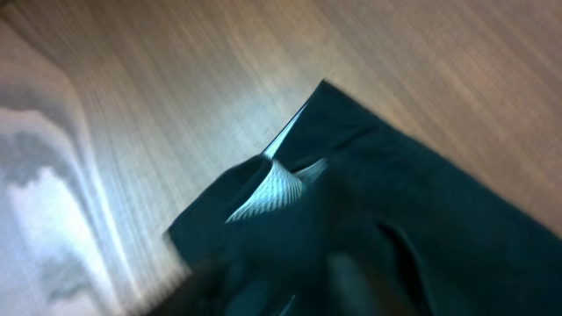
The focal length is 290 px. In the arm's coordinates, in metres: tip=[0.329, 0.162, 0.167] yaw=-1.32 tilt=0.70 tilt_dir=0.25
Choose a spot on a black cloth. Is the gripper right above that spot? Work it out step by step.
Black cloth: pixel (450, 254)
Going straight down, the gripper lands at: (280, 240)
Error right in the image ≈ 0.158 m
Error up in the image ≈ -0.012 m
Image right, in the arm's axes = (cos(yaw), sin(yaw)) = (cos(-1.32), sin(-1.32)) = (0.248, -0.969)
Image up, in the arm's axes = (-sin(yaw), cos(yaw)) = (0.969, 0.248)
Move = error right × image right + error up × image up = 0.158 × (0.248, -0.969) + (-0.012) × (0.969, 0.248) = (0.028, -0.156) m
Goal = tip + move = (0.329, 0.162) + (0.028, -0.156) = (0.357, 0.006) m
Distance to move = √(0.028² + (-0.156)²) = 0.158 m
Lined up (within 0.02 m)? 0.158 ≥ 0.02, so no
